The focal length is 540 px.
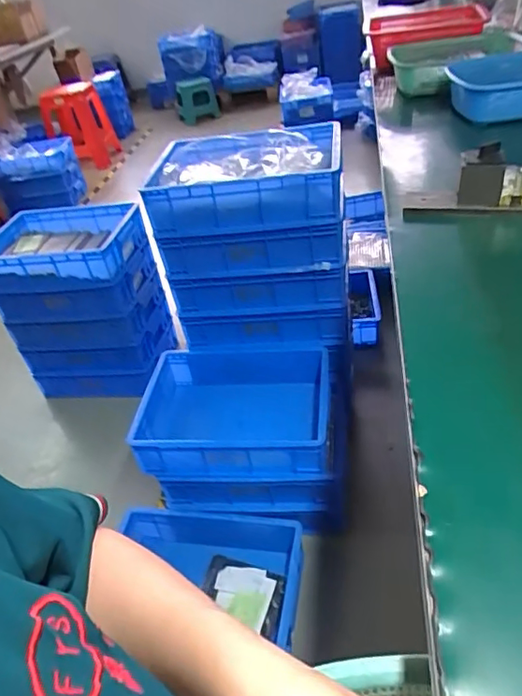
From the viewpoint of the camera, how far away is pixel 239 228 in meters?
1.110

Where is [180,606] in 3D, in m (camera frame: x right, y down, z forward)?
(-0.043, 0.136, 0.283)

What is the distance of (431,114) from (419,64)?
0.145 m

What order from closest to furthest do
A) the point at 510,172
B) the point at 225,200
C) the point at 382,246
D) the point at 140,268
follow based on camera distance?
1. the point at 510,172
2. the point at 225,200
3. the point at 140,268
4. the point at 382,246

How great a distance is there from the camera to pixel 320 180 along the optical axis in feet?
3.319

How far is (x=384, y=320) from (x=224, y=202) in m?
0.747

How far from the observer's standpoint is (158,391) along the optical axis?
1234 mm

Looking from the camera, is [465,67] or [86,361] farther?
[86,361]

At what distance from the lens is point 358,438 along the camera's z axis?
1.494 metres

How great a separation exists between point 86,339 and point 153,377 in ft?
1.374

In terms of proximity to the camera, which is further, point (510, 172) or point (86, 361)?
point (86, 361)

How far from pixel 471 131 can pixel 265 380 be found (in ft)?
2.247

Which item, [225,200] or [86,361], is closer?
[225,200]

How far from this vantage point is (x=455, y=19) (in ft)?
3.991

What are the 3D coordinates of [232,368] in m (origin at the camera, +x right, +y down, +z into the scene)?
(-0.069, 0.049, 1.308)

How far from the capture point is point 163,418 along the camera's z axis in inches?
46.34

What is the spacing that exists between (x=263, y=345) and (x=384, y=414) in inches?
15.99

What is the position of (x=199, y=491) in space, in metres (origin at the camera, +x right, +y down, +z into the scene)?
(-0.133, 0.313, 1.171)

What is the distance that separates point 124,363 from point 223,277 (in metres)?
0.550

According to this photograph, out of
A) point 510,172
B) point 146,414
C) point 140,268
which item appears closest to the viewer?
point 510,172

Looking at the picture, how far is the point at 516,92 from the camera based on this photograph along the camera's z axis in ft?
3.132

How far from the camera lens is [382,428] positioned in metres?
1.428

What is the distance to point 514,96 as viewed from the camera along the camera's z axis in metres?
0.963
